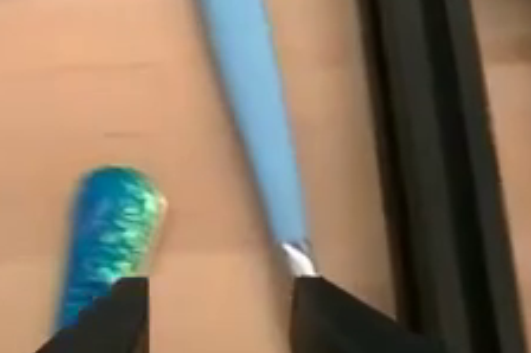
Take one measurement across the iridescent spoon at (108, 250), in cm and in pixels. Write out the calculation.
Real size ≈ 1.9 cm
Edges: (67, 245), (149, 256)
Size in the image = √((149 - 67)² + (256 - 245)²) = 83 px
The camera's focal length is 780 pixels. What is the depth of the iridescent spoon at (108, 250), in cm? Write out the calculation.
Distance from the camera = focal length · real size / size in the image = 780 · 1.9 / 83 = 17.9 cm
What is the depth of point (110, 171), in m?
0.184
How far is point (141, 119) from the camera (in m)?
0.190
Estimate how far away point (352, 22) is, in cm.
20.0
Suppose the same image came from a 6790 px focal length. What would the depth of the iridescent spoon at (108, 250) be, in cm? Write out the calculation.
Distance from the camera = focal length · real size / size in the image = 6790 · 1.9 / 83 = 155.4 cm
